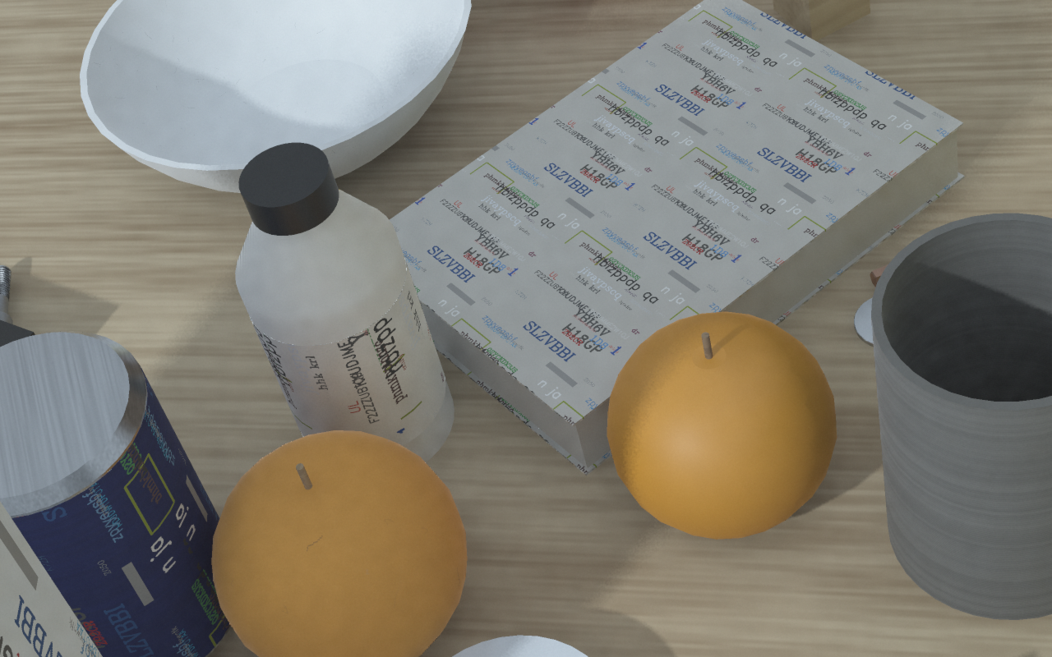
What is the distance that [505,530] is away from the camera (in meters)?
0.65

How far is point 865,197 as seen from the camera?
685 millimetres

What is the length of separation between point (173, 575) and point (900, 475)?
0.23m

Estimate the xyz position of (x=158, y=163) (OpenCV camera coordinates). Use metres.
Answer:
(-0.146, -0.066, 0.739)

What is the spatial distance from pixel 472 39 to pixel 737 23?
132mm

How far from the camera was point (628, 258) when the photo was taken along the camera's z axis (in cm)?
68.7

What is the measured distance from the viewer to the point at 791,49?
29.42 inches

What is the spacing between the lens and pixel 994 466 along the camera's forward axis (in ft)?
1.75

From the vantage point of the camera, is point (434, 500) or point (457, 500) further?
point (457, 500)

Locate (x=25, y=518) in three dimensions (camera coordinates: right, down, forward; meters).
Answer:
(-0.149, 0.057, 0.556)

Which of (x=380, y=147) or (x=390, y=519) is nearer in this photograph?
(x=390, y=519)

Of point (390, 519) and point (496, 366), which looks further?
point (496, 366)

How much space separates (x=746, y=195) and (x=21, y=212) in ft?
1.07

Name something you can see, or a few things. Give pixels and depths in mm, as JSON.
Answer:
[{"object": "bottle", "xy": [338, 306], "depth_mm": 610}]

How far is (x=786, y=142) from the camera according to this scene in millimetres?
712

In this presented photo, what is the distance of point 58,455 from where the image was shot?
56.2cm

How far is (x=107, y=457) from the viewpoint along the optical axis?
0.56 m

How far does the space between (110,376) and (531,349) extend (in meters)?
0.16
